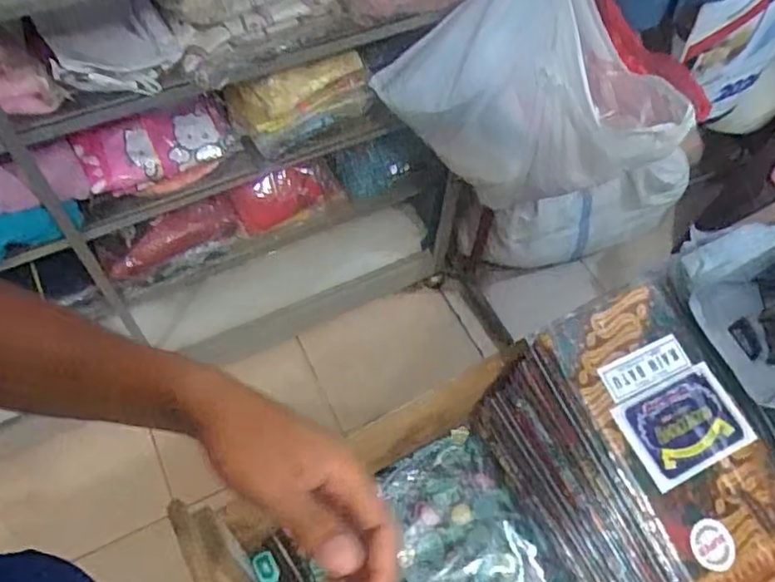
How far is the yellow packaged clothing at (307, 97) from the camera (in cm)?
107.6
